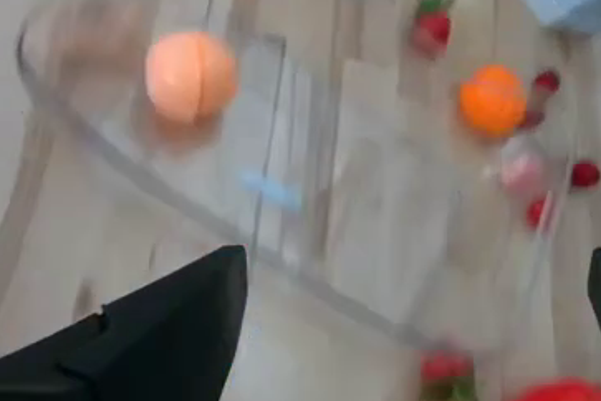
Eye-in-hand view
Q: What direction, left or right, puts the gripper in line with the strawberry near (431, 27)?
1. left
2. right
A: 2.
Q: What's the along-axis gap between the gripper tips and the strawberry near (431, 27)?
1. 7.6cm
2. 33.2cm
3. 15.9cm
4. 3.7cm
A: 2.
